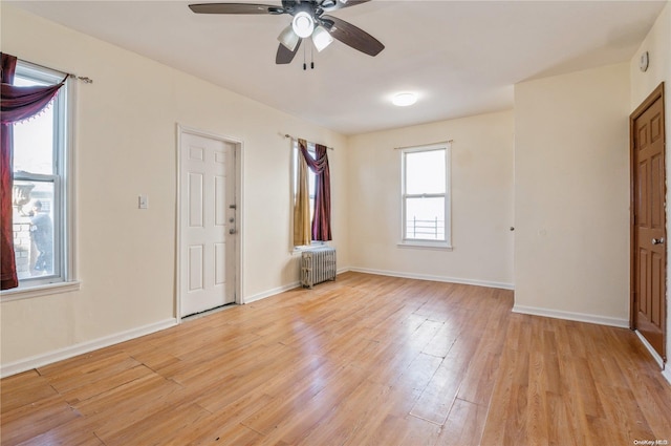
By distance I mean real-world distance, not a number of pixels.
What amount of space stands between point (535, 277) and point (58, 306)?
4.71m

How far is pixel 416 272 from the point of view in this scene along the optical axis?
554 centimetres

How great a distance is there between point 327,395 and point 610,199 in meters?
3.49

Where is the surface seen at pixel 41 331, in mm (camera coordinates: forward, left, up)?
(2410, 2293, -842)

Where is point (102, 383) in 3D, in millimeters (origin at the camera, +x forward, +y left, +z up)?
(2166, 1635, -1124)

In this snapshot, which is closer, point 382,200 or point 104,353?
point 104,353

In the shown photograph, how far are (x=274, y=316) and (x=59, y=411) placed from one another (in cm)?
195

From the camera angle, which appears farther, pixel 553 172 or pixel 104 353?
pixel 553 172

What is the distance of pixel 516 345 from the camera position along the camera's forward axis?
9.05ft

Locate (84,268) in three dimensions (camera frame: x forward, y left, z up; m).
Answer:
(2.64, 2.15, -0.39)

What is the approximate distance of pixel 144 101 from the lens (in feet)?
9.93

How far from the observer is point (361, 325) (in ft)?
10.7

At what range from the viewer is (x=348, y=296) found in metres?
4.38

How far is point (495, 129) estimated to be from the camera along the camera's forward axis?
15.7 feet

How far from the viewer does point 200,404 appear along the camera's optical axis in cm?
192

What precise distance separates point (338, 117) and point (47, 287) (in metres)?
4.07

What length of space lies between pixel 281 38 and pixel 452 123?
149 inches

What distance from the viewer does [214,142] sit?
149 inches

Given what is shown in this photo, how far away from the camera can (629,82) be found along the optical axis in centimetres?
318

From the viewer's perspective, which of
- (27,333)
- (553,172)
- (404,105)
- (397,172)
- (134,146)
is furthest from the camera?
(397,172)

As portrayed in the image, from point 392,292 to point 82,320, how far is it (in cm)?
360

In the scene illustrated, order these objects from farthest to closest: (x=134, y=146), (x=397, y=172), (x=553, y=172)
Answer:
(x=397, y=172), (x=553, y=172), (x=134, y=146)

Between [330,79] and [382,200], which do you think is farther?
[382,200]
